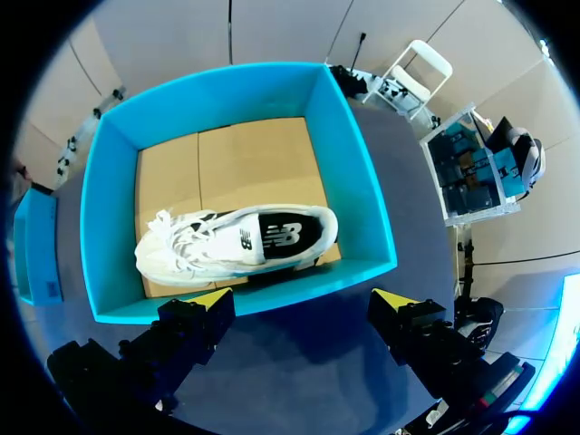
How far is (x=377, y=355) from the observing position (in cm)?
30.2

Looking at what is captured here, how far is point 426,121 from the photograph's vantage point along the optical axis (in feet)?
5.34

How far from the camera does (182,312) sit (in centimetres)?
6.4

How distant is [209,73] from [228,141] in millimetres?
139

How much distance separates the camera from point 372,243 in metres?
0.22

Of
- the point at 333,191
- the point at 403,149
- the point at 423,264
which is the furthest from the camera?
the point at 403,149

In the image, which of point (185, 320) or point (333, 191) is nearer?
point (185, 320)

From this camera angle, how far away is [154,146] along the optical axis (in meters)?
0.27

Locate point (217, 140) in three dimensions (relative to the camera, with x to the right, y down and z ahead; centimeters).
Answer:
(-15.4, -15.1, 30.0)

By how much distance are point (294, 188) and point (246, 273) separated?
17.4 cm

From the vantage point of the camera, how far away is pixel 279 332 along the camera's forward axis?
0.28m

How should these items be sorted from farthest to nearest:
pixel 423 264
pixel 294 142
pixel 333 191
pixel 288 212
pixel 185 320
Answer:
pixel 423 264 → pixel 294 142 → pixel 333 191 → pixel 288 212 → pixel 185 320

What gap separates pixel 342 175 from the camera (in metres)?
0.26

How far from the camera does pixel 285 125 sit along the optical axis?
1.087ft

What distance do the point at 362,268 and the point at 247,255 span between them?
12.1cm

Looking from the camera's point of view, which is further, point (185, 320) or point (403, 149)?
point (403, 149)

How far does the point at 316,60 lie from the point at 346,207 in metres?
1.70

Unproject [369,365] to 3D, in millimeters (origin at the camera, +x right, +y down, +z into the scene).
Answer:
(137, 295, 295)

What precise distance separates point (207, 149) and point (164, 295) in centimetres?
26.6

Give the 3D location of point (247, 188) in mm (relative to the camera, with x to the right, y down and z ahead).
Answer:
(-90, -55, 300)

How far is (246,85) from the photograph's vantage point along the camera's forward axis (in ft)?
0.74

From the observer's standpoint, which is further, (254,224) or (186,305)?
(254,224)

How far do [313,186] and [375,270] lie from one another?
191 millimetres
